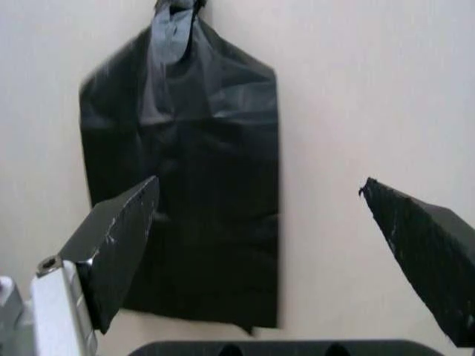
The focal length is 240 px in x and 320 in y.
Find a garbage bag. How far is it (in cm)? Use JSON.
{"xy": [179, 109], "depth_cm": 33.9}
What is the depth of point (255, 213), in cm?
35.2
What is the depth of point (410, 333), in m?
0.404
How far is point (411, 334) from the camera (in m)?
0.404
